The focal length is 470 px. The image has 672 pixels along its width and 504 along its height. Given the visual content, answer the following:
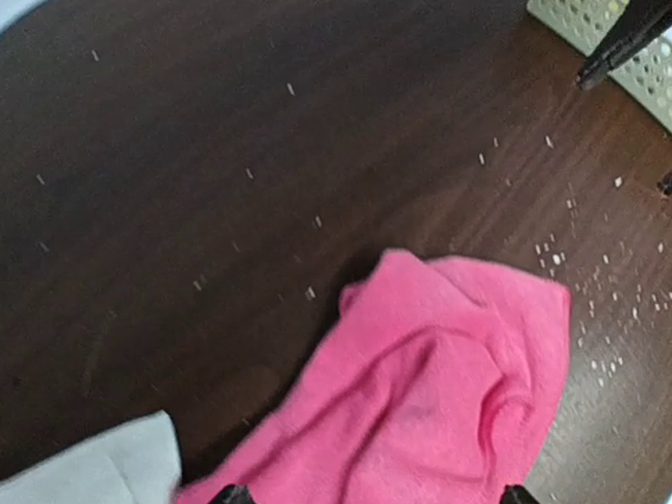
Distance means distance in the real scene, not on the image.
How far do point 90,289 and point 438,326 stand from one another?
0.214m

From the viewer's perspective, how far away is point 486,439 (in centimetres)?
22.0

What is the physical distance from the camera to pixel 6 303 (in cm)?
26.3

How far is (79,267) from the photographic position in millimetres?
277

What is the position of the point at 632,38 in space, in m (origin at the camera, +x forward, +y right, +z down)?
(0.134, 0.106, -0.079)

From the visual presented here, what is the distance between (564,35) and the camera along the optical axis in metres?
0.388

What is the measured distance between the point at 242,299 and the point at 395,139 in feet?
0.509

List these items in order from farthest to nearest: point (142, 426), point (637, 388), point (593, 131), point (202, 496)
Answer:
point (593, 131) > point (637, 388) > point (142, 426) > point (202, 496)

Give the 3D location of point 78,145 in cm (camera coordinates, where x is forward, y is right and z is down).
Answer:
(30.9, -19.3, -8.1)

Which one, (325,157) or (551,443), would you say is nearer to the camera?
(551,443)

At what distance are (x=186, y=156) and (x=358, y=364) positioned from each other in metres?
0.183

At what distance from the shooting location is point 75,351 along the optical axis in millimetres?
257

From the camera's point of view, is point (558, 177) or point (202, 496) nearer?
point (202, 496)

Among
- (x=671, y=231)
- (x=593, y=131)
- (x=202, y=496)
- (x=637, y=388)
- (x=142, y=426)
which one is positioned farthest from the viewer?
(x=593, y=131)

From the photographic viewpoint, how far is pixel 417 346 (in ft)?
0.776

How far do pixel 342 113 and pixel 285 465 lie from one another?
0.240 meters

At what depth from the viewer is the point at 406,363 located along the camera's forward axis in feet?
0.780

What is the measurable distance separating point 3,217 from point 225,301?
0.615ft

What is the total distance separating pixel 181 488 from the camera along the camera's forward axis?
0.766ft

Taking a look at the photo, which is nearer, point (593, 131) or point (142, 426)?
point (142, 426)

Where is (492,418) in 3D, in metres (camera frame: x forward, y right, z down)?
(0.226, 0.082, 0.088)

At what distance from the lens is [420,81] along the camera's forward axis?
0.350m

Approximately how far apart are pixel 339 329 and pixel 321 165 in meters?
0.118
